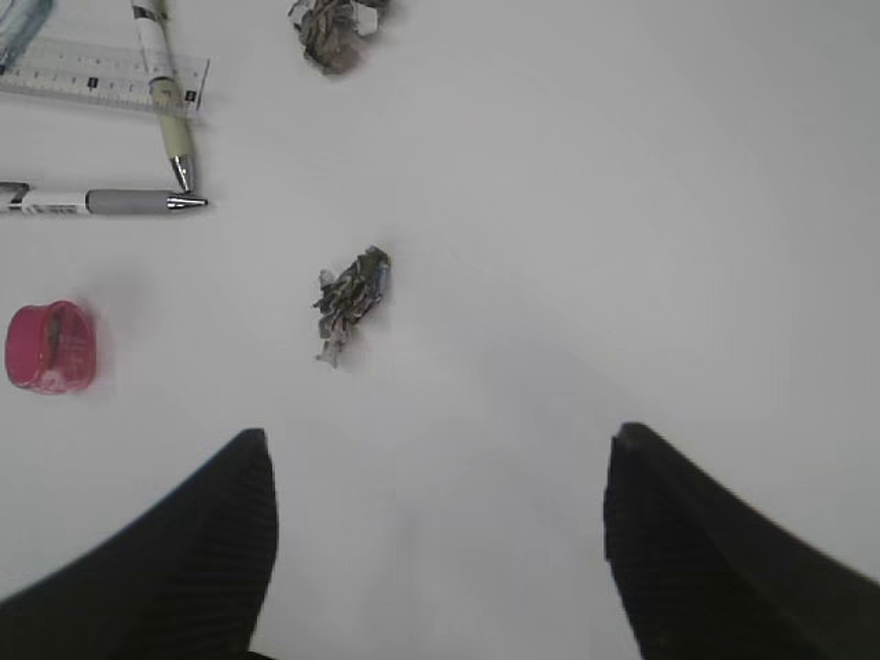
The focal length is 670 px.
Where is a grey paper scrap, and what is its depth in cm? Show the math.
Position in the image: (351, 294)
Edge pixels: (319, 331), (379, 249)
Size in pixels = √((379 - 319)² + (331 - 249)²) = 102 px
Real size ≈ 4.5 cm
Distance from the camera = focal length × real size / size in pixels = 670 × 4.5 / 102 = 29.6 cm
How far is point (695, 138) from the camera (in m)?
0.297
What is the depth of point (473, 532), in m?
0.288
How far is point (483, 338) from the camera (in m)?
0.298
